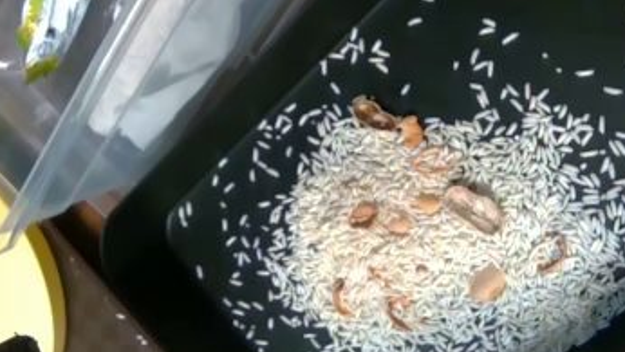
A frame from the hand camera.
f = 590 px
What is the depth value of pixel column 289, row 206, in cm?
Looks like 28.6 centimeters.

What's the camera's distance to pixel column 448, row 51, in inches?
Estimated at 9.7 inches.

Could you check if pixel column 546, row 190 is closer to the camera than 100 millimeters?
no

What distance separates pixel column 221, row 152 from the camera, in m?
Looks like 0.294 meters.

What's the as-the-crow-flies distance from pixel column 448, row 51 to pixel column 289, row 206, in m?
0.104 meters or so.

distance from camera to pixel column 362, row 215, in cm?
27.1 centimeters, roughly.

